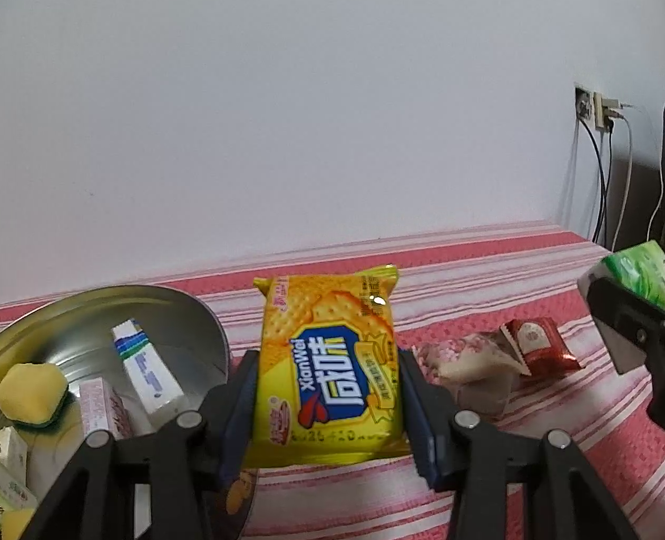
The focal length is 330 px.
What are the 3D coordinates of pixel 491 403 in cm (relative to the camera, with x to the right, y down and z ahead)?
(9.7, 8.1, 16.8)

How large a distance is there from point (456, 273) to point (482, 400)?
0.197 m

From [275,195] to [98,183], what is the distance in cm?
23.1

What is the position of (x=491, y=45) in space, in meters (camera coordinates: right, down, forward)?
(0.243, -0.343, 0.364)

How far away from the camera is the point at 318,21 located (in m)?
0.304

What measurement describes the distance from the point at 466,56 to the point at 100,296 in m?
0.526

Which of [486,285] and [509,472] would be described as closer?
[509,472]

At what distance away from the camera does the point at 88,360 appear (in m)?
0.210

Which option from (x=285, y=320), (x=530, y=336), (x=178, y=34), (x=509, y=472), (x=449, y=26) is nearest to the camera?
(x=509, y=472)

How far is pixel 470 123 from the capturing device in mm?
413

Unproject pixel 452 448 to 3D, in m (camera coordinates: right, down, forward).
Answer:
(0.029, 0.043, 0.066)

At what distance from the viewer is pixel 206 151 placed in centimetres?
34.3

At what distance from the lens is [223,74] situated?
307mm

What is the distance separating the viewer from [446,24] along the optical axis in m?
0.336

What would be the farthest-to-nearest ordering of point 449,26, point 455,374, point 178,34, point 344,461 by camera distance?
point 449,26
point 178,34
point 455,374
point 344,461

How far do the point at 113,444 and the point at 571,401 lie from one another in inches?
9.79

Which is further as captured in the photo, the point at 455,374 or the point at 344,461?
the point at 455,374

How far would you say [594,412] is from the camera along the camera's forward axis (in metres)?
0.150

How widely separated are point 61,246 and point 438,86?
0.561 metres

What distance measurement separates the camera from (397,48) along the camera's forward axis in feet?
1.120

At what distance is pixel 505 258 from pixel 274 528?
0.383 metres

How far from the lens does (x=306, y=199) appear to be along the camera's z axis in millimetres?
403

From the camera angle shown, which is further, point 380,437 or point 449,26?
point 449,26
